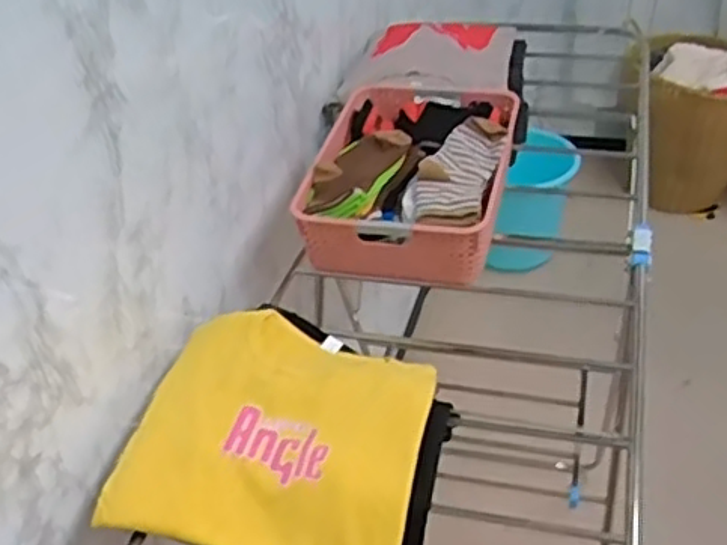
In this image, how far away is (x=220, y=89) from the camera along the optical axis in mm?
1065

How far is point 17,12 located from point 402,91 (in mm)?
698

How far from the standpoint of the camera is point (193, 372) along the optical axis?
89.4cm

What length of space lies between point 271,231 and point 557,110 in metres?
1.68

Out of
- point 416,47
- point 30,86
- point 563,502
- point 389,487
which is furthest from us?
point 416,47

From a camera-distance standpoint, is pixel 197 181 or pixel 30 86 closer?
pixel 30 86

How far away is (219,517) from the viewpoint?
78.1cm

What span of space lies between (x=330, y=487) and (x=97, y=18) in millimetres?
491

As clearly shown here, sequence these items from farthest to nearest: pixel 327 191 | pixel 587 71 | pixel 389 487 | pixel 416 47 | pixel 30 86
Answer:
pixel 587 71 → pixel 416 47 → pixel 327 191 → pixel 389 487 → pixel 30 86

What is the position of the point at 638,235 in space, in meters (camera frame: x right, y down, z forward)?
(0.356, -0.048, 1.087)

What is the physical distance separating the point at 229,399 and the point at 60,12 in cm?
40.0

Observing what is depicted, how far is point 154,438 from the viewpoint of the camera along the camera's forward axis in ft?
2.71

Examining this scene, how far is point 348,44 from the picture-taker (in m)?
1.50

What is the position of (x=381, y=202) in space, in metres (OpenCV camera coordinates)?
(0.024, -0.095, 1.141)

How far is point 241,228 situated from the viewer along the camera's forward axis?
3.742ft

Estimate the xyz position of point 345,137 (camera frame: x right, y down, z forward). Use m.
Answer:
(-0.026, -0.193, 1.213)

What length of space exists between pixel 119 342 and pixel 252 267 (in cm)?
31.4

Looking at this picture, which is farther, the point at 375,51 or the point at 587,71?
the point at 587,71

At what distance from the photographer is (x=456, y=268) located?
1.05m

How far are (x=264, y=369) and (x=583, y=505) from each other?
23.25 inches

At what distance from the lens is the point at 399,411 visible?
0.84 meters

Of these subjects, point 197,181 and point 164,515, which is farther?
point 197,181

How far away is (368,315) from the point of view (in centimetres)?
199.4
